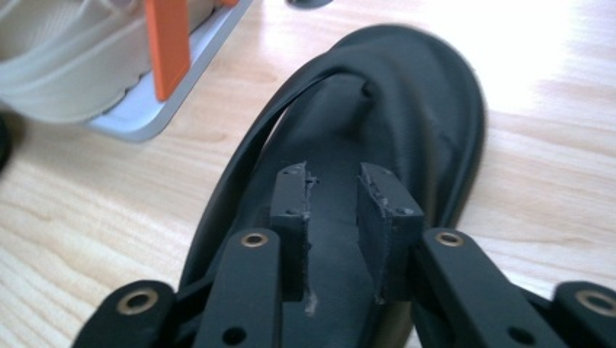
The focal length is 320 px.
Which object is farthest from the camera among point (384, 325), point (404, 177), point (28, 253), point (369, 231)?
point (28, 253)

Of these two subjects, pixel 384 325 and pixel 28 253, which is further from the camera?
pixel 28 253

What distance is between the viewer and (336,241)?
166 mm

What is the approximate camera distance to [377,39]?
226 millimetres

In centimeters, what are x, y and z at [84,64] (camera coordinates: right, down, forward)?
(-14.5, -7.2, 20.5)

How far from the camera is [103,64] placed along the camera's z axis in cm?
21.3

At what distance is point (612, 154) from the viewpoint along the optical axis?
17.1 centimetres

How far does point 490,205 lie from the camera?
0.553 feet

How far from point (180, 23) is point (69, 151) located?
5.02 inches

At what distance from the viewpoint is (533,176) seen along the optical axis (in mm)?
172

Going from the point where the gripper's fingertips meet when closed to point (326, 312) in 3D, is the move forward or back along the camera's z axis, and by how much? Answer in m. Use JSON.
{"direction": "forward", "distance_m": 0.035}

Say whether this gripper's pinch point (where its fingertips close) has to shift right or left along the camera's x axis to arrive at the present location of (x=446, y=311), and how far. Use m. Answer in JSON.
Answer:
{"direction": "right", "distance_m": 0.016}

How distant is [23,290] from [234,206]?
13.5 centimetres

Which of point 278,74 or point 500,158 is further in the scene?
point 278,74

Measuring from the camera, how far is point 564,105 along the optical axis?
0.622 ft

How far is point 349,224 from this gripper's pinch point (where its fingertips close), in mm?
62

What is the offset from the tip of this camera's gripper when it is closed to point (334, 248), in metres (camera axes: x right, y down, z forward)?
(0.006, 0.033, 0.053)

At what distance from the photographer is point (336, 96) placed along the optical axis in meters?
0.20

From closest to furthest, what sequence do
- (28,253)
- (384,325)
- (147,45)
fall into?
(384,325)
(28,253)
(147,45)

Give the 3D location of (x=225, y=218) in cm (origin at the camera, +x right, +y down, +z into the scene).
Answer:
(-4.8, 2.6, 18.6)

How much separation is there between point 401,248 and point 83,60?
230 millimetres

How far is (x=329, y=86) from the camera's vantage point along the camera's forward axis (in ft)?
0.68

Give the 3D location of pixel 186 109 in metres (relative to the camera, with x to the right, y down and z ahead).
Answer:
(-0.090, -0.048, 0.236)

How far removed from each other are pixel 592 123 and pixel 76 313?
0.31 m

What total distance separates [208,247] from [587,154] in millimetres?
217

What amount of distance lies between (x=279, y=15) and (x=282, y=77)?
7.5 centimetres

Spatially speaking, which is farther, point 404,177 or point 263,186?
point 263,186
